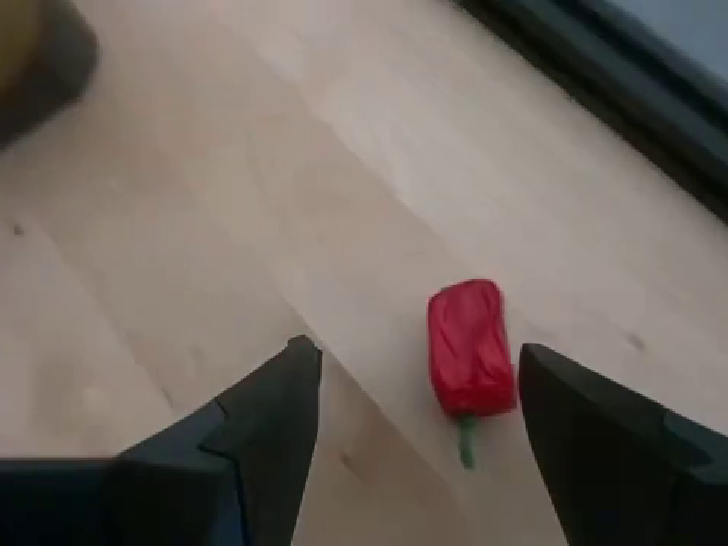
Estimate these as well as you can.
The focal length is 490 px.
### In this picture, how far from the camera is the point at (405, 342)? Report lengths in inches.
5.8 inches

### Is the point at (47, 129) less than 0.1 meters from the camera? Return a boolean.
false

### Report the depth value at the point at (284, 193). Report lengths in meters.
0.164 meters

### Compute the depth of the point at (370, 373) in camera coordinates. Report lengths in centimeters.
14.5 centimeters

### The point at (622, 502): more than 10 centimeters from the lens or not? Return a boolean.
false

